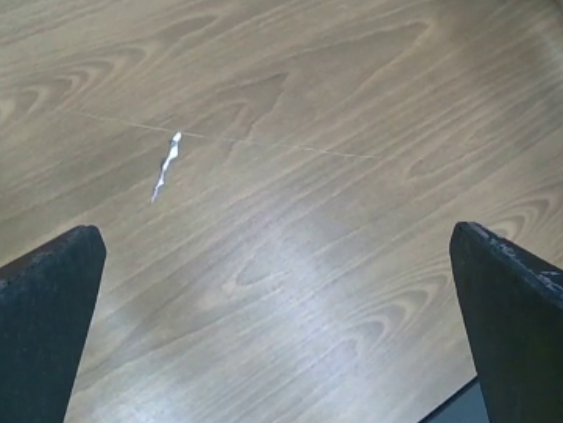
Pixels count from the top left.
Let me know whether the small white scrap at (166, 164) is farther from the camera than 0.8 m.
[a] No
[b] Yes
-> a
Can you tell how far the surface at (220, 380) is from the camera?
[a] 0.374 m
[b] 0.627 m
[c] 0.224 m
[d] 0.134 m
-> a
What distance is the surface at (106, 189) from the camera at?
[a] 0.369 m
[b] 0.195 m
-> a
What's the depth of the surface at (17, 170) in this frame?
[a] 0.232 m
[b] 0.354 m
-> b
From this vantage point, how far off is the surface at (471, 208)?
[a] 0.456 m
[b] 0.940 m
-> a
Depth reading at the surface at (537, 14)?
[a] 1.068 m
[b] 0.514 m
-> b
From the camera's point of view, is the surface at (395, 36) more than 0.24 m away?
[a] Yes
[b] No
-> a
